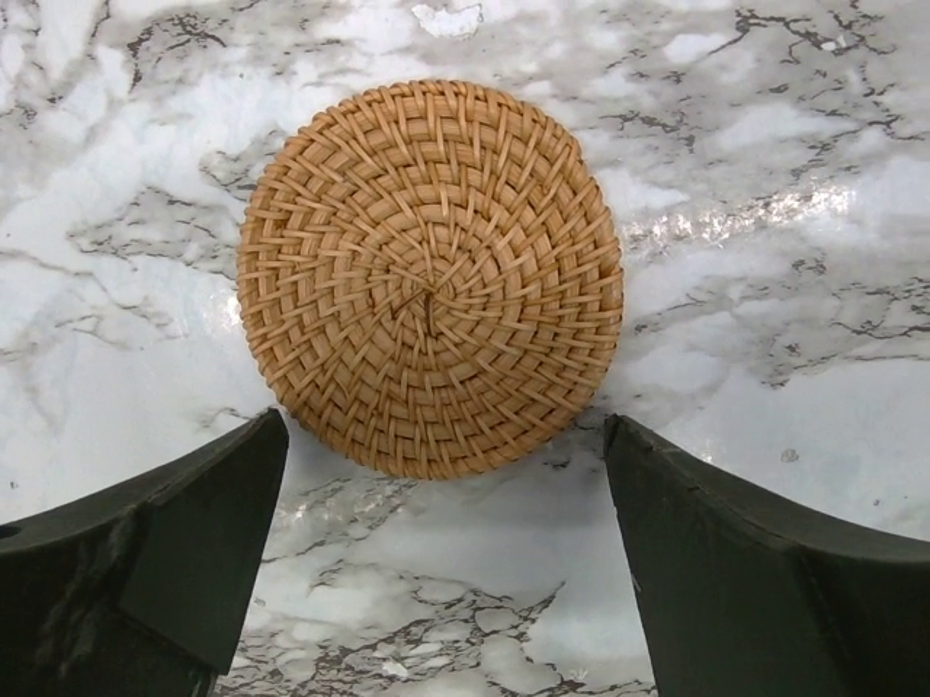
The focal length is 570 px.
the tan woven coaster est. width: 0.10 m
depth reading for the tan woven coaster: 0.14 m
